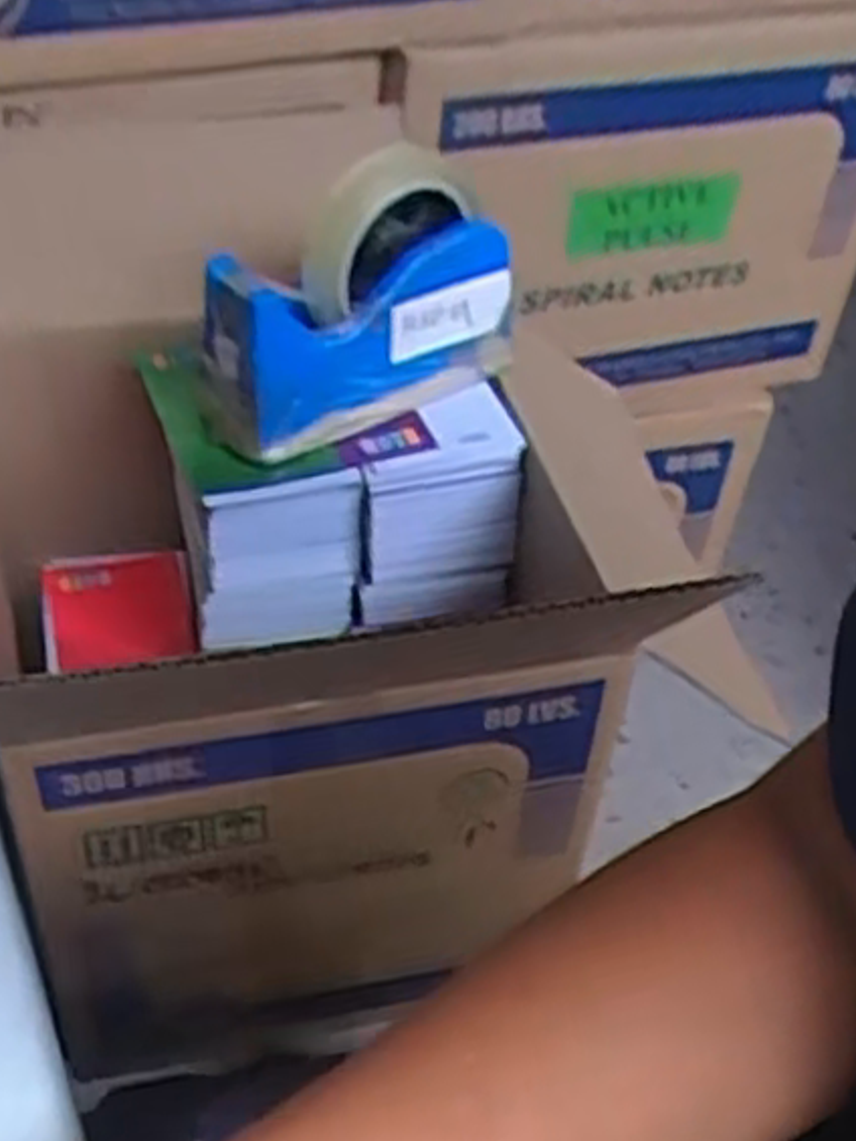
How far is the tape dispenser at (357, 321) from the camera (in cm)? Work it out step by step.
Endpoints: (203, 369), (507, 235)
True span ~ 16.4 cm
Span in pixels = sqrt((507 - 203)**2 + (369 - 235)**2) = 332 px
Focal length ~ 1380 px
Depth = focal length * true span / span in pixels = 1380 * 16.4 / 332 = 68.2 cm
